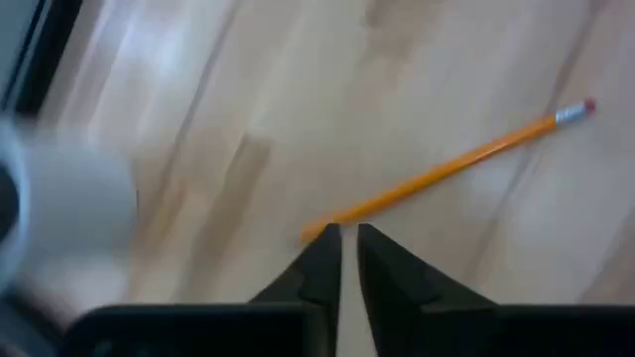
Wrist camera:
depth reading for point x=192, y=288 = 22.6 centimetres
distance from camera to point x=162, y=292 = 23.1 centimetres
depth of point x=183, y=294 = 22.8 centimetres
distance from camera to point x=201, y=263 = 22.6 centimetres
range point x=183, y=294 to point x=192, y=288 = 0.9 centimetres
